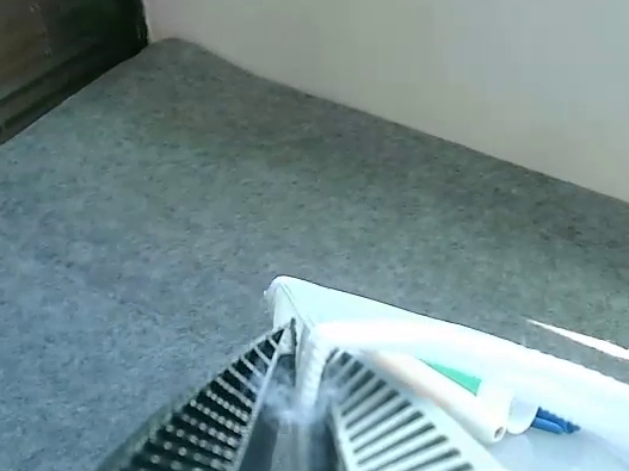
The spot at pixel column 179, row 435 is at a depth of 9 centimeters.
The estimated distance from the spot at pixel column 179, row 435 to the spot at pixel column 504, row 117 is 45 centimeters.
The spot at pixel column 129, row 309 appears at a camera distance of 39 centimeters.
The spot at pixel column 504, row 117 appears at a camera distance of 48 centimeters.
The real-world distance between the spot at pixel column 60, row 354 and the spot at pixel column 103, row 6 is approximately 38 centimeters.
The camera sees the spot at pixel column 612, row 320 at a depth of 39 centimeters.
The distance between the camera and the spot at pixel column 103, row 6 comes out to 57 centimeters.
